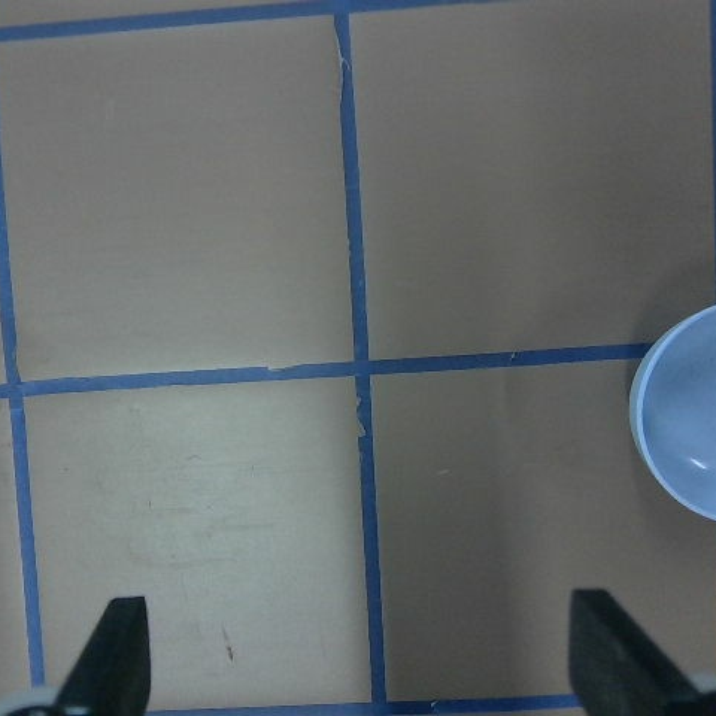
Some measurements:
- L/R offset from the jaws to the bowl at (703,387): 0.252 m right.
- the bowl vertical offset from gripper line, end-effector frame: 0.006 m up.
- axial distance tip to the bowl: 0.303 m.
